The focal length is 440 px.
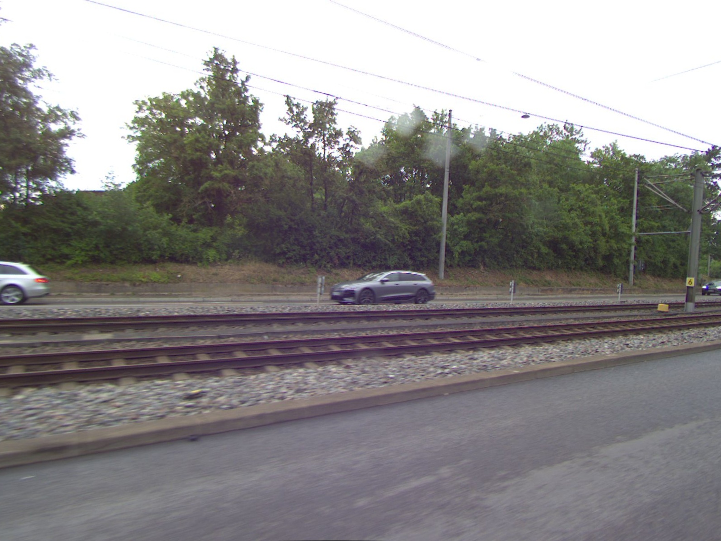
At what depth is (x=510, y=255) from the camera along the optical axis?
37.2 metres

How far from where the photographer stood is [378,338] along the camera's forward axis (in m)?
9.64

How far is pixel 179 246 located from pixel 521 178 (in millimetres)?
24792

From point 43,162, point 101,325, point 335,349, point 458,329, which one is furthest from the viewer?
point 43,162

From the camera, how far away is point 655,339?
1041 cm

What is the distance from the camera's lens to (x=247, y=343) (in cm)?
816

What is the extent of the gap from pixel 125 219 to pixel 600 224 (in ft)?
135

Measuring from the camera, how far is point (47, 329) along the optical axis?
334 inches

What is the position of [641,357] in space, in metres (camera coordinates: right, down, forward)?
(5.33, 1.59, 8.73)

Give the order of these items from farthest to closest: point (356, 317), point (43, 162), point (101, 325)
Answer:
point (43, 162) > point (356, 317) > point (101, 325)

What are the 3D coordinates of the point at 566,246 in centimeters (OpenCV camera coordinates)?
(1844, -202, 4097)

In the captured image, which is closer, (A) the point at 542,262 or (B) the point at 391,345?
(B) the point at 391,345

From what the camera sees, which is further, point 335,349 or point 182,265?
point 182,265

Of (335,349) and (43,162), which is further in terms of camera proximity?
(43,162)

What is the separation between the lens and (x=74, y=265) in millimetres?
19563

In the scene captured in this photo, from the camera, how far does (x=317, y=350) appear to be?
727cm

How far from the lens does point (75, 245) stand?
19.8 meters

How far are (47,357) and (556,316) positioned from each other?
560 inches

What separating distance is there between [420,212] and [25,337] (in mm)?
25636

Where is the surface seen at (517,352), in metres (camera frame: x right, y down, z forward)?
(2.85, 1.43, 8.27)

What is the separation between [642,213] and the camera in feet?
170

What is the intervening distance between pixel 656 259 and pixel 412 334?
2093 inches

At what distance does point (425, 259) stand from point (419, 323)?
2083 centimetres
